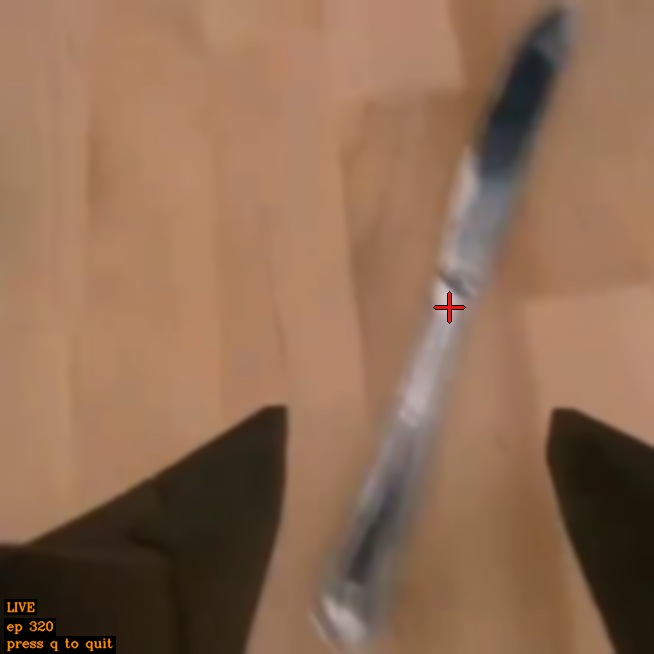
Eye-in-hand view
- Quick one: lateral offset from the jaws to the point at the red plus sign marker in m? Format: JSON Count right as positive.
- {"right_m": 0.013}
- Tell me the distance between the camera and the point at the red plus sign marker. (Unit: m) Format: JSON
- {"estimate_m": 0.183}
